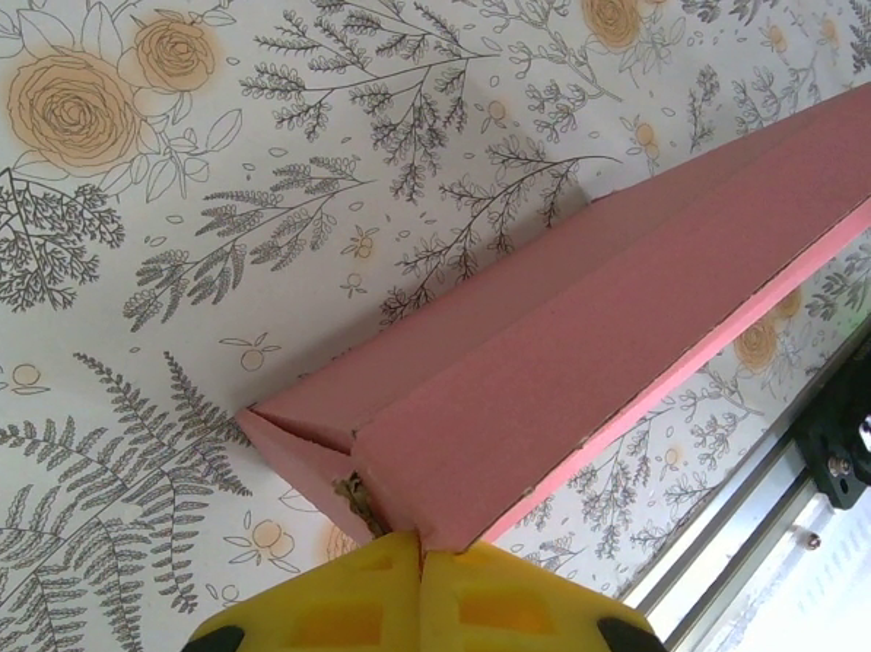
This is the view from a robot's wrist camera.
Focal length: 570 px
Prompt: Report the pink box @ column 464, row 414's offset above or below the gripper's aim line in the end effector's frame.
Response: 18 millimetres up.

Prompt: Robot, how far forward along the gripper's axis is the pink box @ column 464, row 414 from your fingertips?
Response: Around 15 millimetres.

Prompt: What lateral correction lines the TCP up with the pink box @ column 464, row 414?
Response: 8 millimetres to the right.

